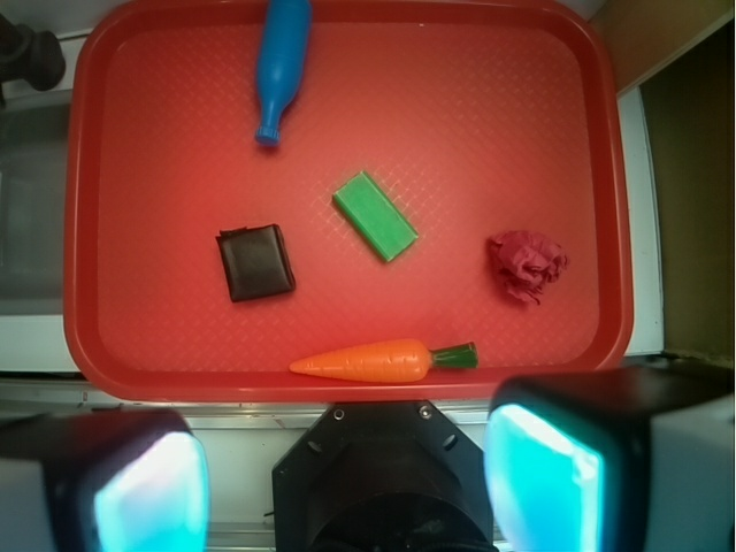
1. To correct an aim that landed on the black block at (257, 261) when the green block at (375, 216) was the target, which way in the image should it move, left or right?
right
2. If the camera were centred on the green block at (375, 216) and should pan to centre the black block at (257, 261), which pan direction would be an error, right or left?
right
